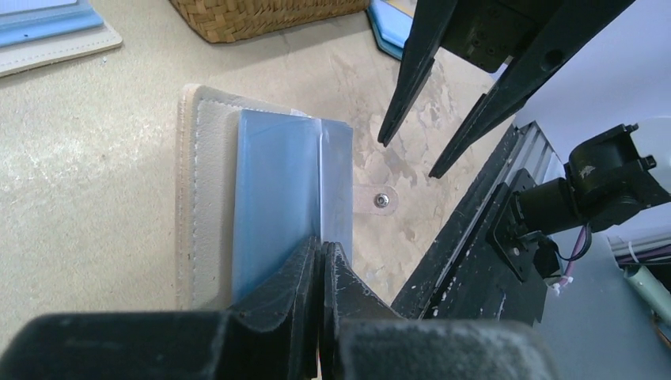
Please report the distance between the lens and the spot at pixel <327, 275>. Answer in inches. 3.9 in.
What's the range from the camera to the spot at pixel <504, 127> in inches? 22.3 in.
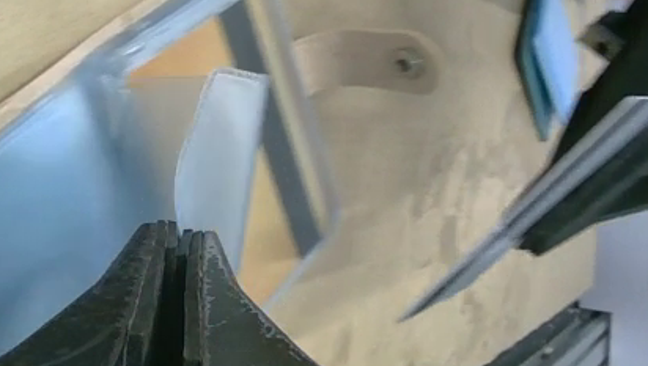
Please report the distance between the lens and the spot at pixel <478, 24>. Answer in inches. 15.9 in.
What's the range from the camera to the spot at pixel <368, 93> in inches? 11.5 in.
